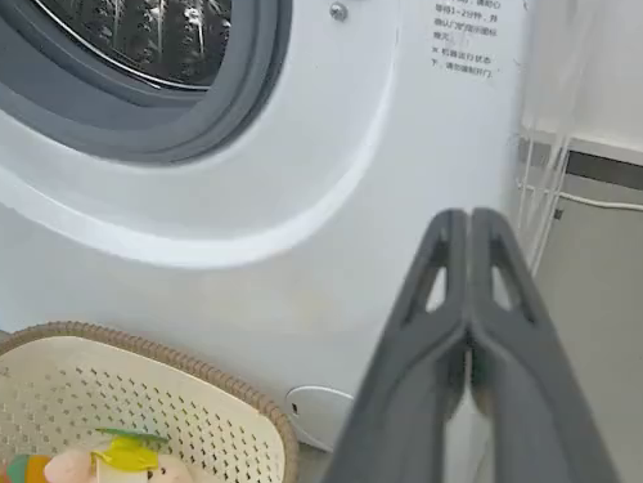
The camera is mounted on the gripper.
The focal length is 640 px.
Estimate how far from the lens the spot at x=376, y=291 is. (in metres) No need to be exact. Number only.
0.41
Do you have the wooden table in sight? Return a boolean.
False
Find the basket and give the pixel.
x=187, y=416
